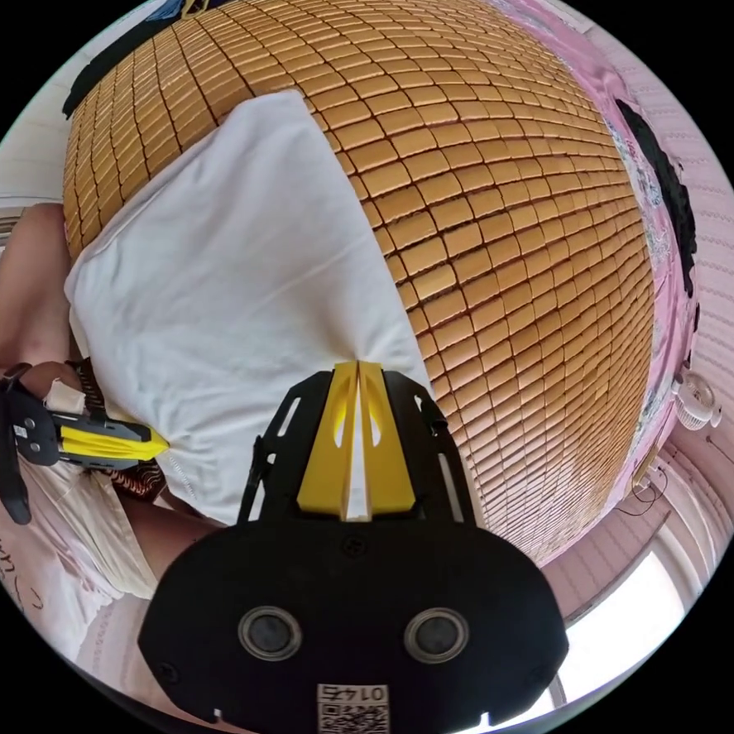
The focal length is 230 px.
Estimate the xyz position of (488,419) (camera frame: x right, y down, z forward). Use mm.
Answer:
(143, 61, 248)

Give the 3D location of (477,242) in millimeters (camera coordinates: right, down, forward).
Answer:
(102, -113, 180)

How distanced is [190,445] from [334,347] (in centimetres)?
20.4

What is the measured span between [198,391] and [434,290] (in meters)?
0.241

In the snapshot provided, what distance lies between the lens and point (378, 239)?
6.62 inches

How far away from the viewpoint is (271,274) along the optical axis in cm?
16.4

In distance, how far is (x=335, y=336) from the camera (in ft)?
0.622

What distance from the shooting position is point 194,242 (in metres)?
0.144

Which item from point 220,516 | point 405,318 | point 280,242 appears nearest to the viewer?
point 280,242

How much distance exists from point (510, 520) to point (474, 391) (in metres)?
0.352

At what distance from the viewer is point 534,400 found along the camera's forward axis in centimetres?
25.2

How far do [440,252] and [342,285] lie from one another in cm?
9.0

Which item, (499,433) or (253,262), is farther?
(499,433)

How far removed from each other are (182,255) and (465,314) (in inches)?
10.21

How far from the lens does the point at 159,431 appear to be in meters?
0.197

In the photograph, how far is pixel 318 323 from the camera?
184mm

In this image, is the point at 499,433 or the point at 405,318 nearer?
the point at 405,318

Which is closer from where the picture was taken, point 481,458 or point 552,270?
point 552,270

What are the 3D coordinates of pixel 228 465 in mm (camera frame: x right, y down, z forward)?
(-157, 113, 222)

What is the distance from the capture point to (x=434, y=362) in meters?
0.213

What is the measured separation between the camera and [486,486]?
289 millimetres

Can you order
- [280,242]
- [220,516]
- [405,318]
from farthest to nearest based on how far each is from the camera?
[220,516] → [405,318] → [280,242]

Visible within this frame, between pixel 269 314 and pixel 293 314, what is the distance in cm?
2.0
